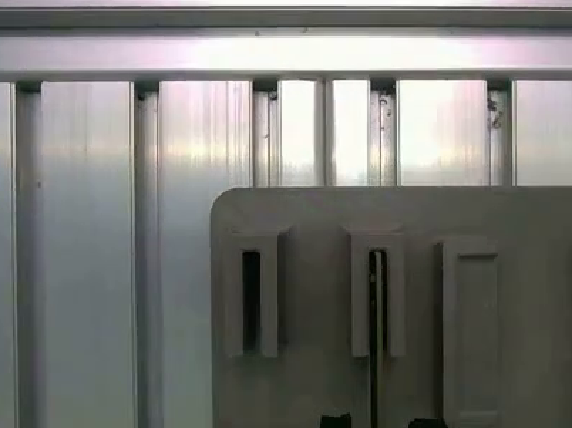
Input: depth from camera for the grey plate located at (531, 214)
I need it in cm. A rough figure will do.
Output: 18
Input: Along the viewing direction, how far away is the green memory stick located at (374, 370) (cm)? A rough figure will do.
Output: 17
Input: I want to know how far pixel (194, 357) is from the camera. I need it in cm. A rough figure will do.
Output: 19
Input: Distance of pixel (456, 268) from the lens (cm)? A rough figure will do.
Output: 17
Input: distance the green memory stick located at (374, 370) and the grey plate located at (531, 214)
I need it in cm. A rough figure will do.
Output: 7
